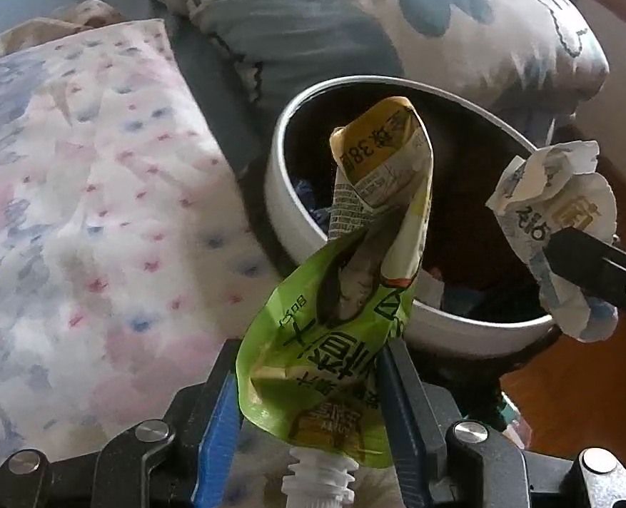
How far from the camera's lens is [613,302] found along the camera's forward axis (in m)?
0.123

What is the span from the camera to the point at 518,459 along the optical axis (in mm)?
69

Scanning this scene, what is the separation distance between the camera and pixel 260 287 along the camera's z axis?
0.658 ft

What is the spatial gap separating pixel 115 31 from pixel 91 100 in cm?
11.5

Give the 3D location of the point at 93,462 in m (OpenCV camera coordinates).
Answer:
(-0.043, 0.042, 0.073)

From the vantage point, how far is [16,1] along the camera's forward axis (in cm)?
52.8

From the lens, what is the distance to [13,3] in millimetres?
524

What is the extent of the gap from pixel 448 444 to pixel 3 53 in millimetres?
526

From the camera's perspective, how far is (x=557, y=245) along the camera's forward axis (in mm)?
144

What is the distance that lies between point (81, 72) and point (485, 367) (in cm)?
33.8

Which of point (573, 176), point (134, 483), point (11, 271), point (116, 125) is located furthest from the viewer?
point (116, 125)

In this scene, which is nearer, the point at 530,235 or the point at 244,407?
the point at 244,407

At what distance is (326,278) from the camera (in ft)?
0.397

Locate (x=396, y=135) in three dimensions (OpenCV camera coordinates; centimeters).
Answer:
(2.7, -3.8, 13.7)

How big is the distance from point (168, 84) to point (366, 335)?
0.854 ft

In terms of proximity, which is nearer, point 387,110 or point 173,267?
point 387,110

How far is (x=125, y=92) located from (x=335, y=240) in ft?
0.756

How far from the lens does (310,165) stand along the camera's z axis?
289mm

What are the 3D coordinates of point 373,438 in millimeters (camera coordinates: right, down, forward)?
(17, 51, 115)

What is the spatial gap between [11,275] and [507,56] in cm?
47.0

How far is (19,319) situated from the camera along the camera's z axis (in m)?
0.167

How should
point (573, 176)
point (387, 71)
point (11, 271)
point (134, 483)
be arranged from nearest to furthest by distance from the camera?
point (134, 483) < point (573, 176) < point (11, 271) < point (387, 71)

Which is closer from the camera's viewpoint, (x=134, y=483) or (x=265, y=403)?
(x=134, y=483)
